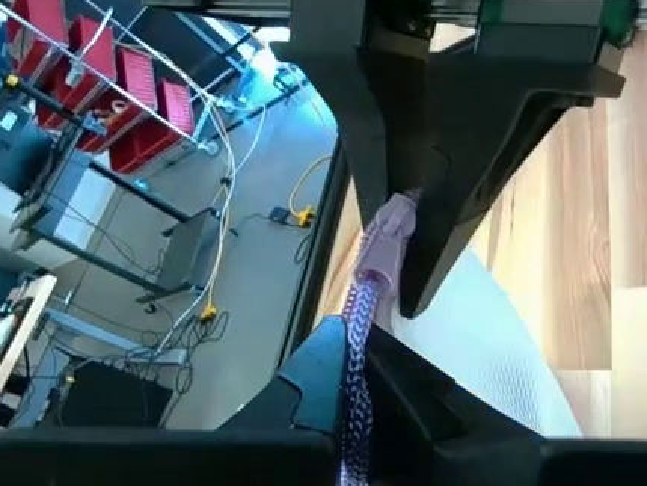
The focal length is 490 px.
A string stretched from the spot at pixel (20,263) to the spot at pixel (413,43) would measure 443 centimeters.
In this image, the depth of the spot at pixel (560,278) is roughly 35 centimeters.
Of the spot at pixel (413,43) and the spot at pixel (20,263), the more remote from the camera is the spot at pixel (20,263).
The distance separating the spot at pixel (560,278) and the spot at pixel (112,138) is roughly 370 centimeters.
Seen from the camera, the spot at pixel (141,118) lies at a depth of 347 centimeters.
The spot at pixel (112,138) appears at a camera distance of 352 centimeters.
Seen from the camera, the spot at pixel (294,85) lies at a depth of 328 centimeters.
The z-distance from the camera to the spot at pixel (240,135) is 350 centimeters.
